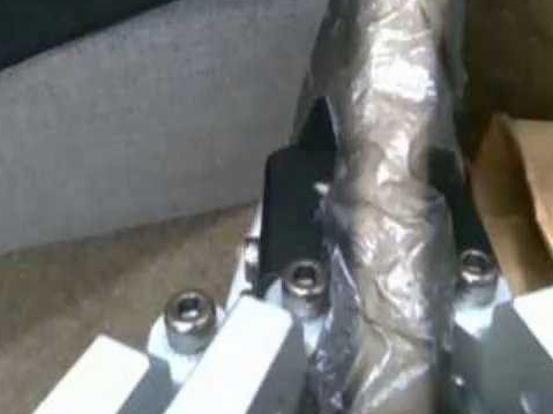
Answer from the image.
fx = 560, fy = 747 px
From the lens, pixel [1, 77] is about 278 mm away.
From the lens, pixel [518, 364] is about 83 mm away.
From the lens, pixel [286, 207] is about 109 mm away.
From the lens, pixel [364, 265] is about 94 mm away.
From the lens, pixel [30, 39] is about 248 mm away.
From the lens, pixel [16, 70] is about 278 mm away.
